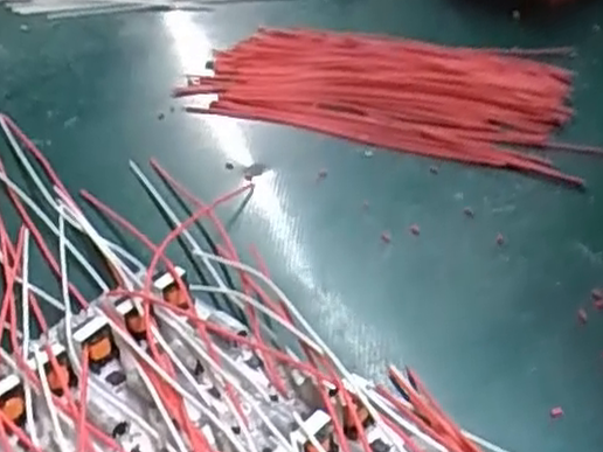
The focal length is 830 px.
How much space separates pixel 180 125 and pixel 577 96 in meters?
0.166

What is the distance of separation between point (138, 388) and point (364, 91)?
17.1cm

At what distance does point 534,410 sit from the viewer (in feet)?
0.739

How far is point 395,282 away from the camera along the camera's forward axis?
27.3cm

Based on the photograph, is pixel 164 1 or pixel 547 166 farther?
pixel 164 1

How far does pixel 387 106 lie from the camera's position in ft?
1.136

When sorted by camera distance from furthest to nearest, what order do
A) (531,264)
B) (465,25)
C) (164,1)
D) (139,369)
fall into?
(164,1) → (465,25) → (531,264) → (139,369)

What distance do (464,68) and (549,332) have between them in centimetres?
14.2

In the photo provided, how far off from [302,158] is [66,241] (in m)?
0.095

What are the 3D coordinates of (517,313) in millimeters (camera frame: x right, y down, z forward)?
(66, 27, 251)

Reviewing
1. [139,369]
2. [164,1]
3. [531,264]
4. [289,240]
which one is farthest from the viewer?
[164,1]

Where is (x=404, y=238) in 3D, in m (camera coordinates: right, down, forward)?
(0.035, 0.004, 0.284)

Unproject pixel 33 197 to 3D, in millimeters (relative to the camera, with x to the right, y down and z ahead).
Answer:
(-106, -11, 334)

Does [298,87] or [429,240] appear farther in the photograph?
[298,87]

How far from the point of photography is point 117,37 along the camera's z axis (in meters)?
0.431

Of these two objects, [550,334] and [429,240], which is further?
[429,240]

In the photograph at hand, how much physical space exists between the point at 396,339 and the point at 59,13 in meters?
0.294

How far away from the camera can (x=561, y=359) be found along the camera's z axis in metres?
0.236

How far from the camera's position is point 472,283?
26.3 centimetres

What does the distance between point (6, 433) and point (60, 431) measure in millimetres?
14

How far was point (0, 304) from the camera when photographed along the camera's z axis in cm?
28.1

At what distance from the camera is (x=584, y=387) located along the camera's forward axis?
22.8 cm

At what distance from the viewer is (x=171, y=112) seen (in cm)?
36.6
